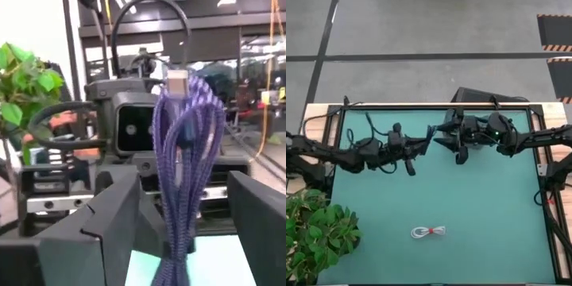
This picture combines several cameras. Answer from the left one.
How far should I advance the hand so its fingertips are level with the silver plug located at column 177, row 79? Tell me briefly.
Approx. 11 mm.
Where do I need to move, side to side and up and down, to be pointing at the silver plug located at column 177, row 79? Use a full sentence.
Move 5 mm to the left and 43 mm up to align with the silver plug located at column 177, row 79.
